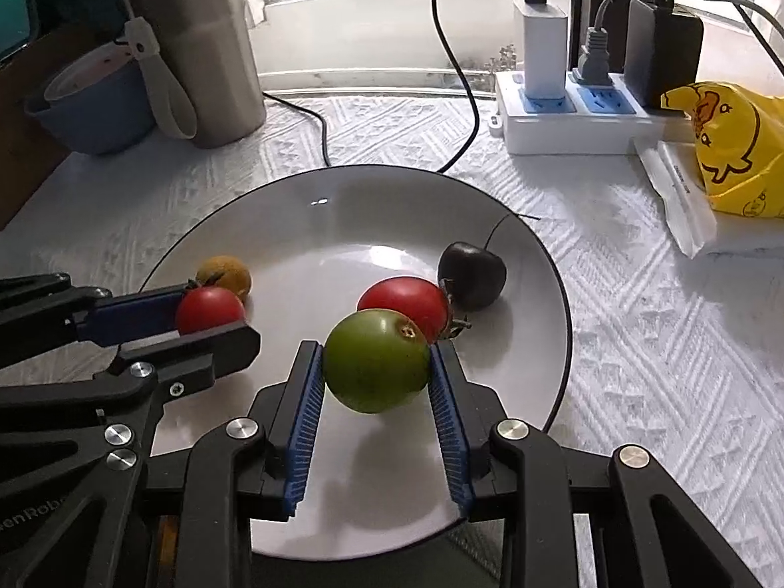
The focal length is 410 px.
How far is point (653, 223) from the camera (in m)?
0.183
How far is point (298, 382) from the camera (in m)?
0.098
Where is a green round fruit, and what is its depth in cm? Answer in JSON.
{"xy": [374, 362], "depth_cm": 10.9}
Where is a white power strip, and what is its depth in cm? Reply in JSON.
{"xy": [592, 120], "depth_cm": 21.5}
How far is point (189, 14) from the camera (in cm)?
22.3
